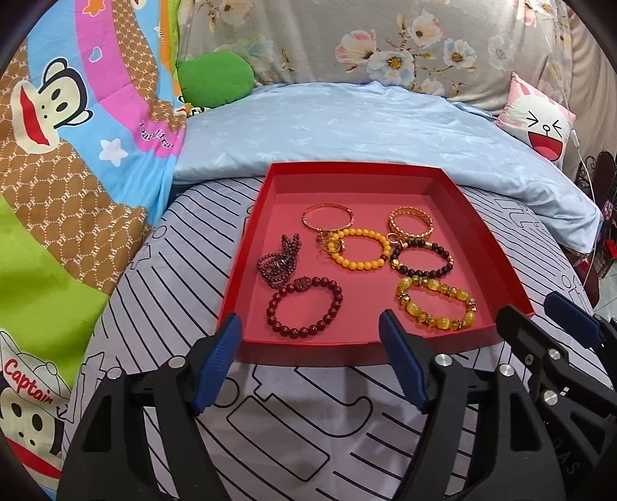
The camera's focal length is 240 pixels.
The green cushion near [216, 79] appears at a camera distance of 682 millimeters.
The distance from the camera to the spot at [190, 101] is 661 millimeters.
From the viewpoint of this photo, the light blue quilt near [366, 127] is 446 millimeters away.
